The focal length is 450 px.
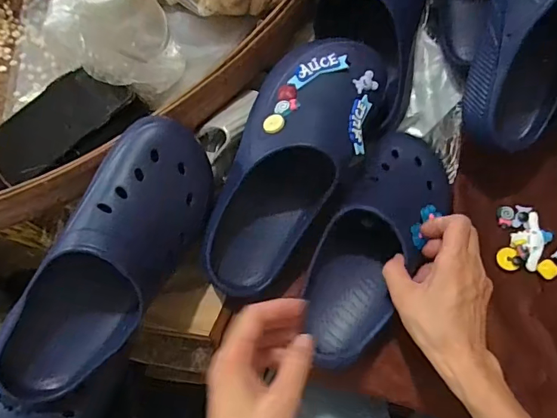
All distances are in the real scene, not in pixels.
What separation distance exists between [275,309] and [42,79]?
47.4 cm

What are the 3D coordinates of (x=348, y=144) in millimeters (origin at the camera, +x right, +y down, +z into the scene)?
(69, -63, 440)

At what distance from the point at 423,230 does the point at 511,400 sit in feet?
0.508

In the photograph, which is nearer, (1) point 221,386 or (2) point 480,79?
(1) point 221,386

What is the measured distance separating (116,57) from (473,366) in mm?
459

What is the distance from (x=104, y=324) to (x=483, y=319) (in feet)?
1.115

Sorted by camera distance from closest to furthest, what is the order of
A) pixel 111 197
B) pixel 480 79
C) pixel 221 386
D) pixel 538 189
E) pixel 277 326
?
pixel 221 386, pixel 277 326, pixel 111 197, pixel 480 79, pixel 538 189

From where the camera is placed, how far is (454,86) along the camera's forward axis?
20.88 inches

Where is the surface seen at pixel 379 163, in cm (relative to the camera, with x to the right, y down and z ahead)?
(10.7, -4.9, 47.7)

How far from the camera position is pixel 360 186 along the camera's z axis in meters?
0.464

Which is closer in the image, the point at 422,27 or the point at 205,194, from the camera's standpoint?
the point at 205,194

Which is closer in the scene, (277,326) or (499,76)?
(277,326)

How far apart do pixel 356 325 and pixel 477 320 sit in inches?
4.36

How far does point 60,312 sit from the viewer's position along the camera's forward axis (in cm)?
40.7

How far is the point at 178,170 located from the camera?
0.422 m

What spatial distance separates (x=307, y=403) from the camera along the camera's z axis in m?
0.543

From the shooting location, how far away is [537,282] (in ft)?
1.518

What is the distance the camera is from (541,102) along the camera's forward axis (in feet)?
1.490

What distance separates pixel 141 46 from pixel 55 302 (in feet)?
0.952

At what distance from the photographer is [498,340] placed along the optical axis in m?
0.449

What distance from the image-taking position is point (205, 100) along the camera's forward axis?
48.7cm

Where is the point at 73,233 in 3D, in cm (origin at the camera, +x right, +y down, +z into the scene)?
(-17.1, 2.0, 38.1)

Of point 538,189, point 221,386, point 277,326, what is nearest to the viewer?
point 221,386
